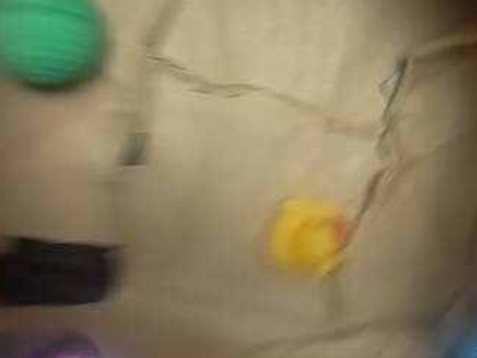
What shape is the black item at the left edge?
The black item looks roughly rectangular.
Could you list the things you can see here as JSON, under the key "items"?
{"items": ["green ridged ball", "yellow rubber duck", "black rectangular object", "purple object at the bottom edge", "blue object at the bottom right corner", "wrinkled tan surface"]}
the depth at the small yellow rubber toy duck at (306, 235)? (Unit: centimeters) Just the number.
21.9
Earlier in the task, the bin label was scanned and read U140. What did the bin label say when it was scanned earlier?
It read U140.
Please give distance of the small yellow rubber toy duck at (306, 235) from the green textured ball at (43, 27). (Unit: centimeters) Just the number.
13.3
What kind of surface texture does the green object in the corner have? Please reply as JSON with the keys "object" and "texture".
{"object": "green object", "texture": "ridged"}
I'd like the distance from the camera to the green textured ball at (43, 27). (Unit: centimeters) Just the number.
15.8
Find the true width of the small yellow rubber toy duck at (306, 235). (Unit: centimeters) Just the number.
3.4
